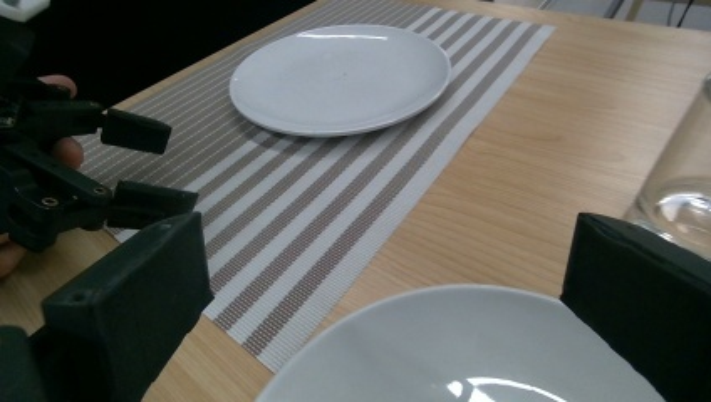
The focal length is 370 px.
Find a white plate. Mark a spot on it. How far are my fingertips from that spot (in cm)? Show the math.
Where the fingertips would meet: at (383, 222), depth ~ 11.2 cm
White plate: at (339, 79), depth ~ 34.9 cm
Ahead = object depth - fingertip depth = 34.9 - 11.2 = 23.7 cm
Right of the fingertips ~ -2.3 cm
Down from the fingertips ~ -12.3 cm
Total distance = sqrt(ahead**2 + right**2 + down**2) = sqrt(23.7**2 + (-2.3)**2 + (-12.3)**2) = 26.8 cm
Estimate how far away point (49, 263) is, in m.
0.230
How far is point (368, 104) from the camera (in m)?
0.316
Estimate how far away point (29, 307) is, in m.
0.210
